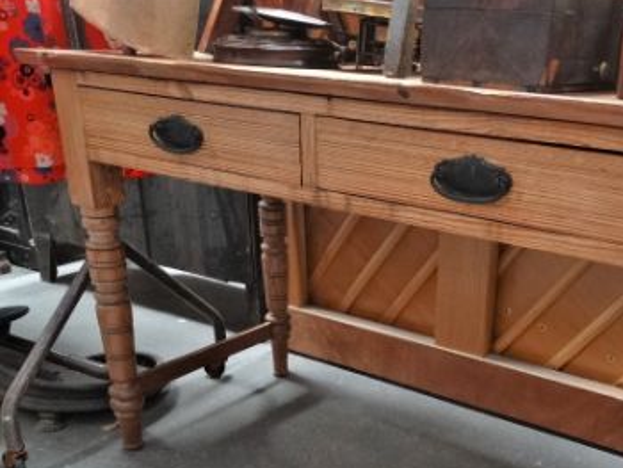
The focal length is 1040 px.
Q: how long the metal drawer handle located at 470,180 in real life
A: 0.11 metres
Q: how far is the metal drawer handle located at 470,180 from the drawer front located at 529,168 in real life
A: 0.09 metres
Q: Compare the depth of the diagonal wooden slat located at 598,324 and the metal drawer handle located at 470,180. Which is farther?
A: The diagonal wooden slat
